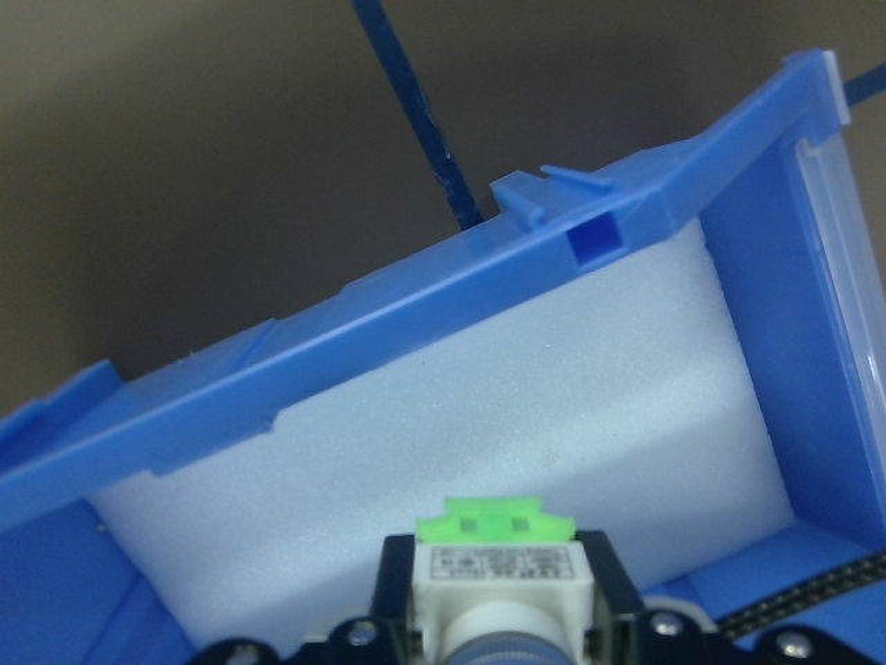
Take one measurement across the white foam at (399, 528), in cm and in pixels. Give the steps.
True size ≈ 27.5 cm
Opposite edges: (184, 627), (746, 371)
Size in the image = sqrt((746 - 184)^2 + (627 - 371)^2) = 618 px
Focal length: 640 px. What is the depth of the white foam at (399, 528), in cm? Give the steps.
Distance = focal length * true size / size in the image = 640 * 27.5 / 618 = 28.5 cm
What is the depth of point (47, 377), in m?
0.28
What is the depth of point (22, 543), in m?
0.23
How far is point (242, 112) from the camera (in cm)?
25.5
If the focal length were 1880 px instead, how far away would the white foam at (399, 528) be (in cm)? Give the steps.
Distance = focal length * true size / size in the image = 1880 * 27.5 / 618 = 83.7 cm
